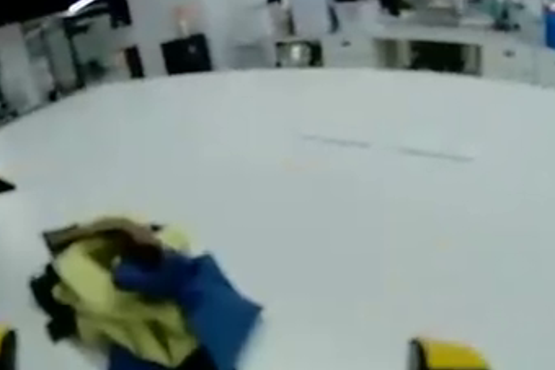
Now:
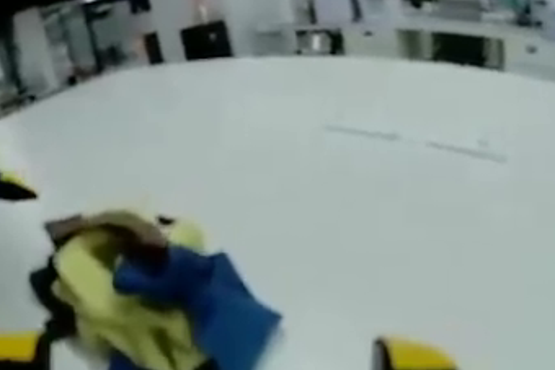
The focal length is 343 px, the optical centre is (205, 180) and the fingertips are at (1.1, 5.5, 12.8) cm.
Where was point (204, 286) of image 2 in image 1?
[193, 283]
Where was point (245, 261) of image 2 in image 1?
[228, 261]
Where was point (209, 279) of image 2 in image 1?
[197, 277]
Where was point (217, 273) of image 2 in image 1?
[204, 271]
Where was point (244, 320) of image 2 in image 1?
[229, 311]
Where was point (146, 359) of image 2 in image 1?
[143, 349]
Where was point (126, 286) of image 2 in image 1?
[125, 283]
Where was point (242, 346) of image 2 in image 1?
[228, 334]
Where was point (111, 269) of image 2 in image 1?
[110, 270]
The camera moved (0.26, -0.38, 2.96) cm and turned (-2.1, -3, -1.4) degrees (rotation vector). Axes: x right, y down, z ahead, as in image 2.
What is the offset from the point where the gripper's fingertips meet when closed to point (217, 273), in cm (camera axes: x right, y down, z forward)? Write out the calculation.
In image 1: (204, 271)
Lens distortion: small
Without the rotation = (204, 271) rotated by (2.1, 3, 1.4) degrees = (220, 258)
Disparity in y = 258 − 273 = -15 px
Pixels from centre = 258 − 180 = 78 px
Depth = (focal length × move down − pixels from centre × move ahead) / disparity = (343 × (-0.38) − 78 × 2.96) / (-15) = (-130.34 − 230.88) / (-15) = -361.22 / (-15) = 24.1 cm
Right of the camera ≈ 0.9 cm
Down from the camera ≈ 6.7 cm
From the fingertips = (right, down, depth) − fingertips = (0.9, 6.7, 24.1) − (1.1, 5.5, 12.8) = (-0.2, 1.2, 11.3) cm
If I closed now, would that point be between the fingertips? no
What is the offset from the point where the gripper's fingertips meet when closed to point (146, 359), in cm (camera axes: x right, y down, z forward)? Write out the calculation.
In image 1: (143, 349)
Lens distortion: noticeable, but triangulation still works here
Without the rotation = (143, 349) rotated by (2.1, 3, 1.4) degrees = (158, 331)
Disparity in y = 331 − 359 = -28 px
Pixels from centre = 331 − 180 = 151 px
Depth = (focal length × move down − pixels from centre × move ahead) / disparity = (343 × (-0.38) − 151 × 2.96) / (-28) = (-130.34 − 446.96) / (-28) = -577.3 / (-28) = 20.6 cm
Right of the camera ≈ -4.0 cm
Down from the camera ≈ 12.0 cm
From the fingertips = (right, down, depth) − fingertips = (-4.0, 12.0, 20.6) − (1.1, 5.5, 12.8) = (-5.1, 6.5, 7.8) cm
If I closed now, would that point be between the fingertips? no
